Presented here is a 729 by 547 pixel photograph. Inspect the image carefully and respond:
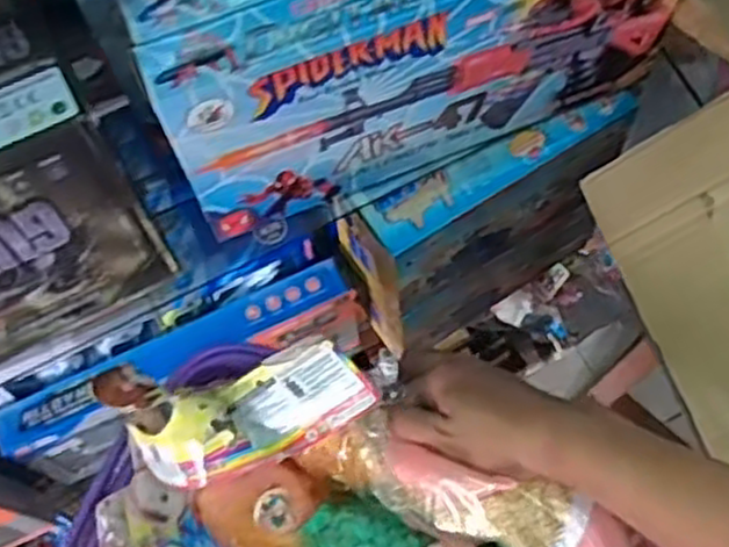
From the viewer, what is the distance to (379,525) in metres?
0.570

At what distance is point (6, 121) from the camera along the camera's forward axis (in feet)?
1.713

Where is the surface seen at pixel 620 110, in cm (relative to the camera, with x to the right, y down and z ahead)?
(23.5, -14.9, 76.8)

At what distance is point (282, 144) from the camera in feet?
2.072

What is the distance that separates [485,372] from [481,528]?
102 mm

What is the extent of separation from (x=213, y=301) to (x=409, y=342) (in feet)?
0.689

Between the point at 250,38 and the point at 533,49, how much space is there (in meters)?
0.225

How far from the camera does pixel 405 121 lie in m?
0.671

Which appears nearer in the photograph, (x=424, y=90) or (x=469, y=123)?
(x=424, y=90)

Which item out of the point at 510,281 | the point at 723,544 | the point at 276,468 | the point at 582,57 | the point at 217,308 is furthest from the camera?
the point at 510,281

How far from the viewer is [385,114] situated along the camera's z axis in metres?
0.655

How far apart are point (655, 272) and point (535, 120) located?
216 mm

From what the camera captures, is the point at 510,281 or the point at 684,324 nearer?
the point at 684,324

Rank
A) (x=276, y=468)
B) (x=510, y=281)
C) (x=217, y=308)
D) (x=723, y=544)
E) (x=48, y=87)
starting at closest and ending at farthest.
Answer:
(x=723, y=544) → (x=48, y=87) → (x=276, y=468) → (x=217, y=308) → (x=510, y=281)

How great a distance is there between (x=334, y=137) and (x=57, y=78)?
0.202 m

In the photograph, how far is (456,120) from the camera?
0.693 meters

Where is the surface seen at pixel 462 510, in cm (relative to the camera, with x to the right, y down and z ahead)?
(6.1, 14.6, 51.8)

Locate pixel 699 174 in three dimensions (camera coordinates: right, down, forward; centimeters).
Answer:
(22.8, -6.7, 56.6)

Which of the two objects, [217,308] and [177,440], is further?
[217,308]

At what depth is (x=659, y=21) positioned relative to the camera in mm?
677

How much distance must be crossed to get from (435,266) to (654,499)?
14.91 inches

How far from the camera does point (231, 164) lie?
2.052 ft

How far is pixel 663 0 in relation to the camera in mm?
659
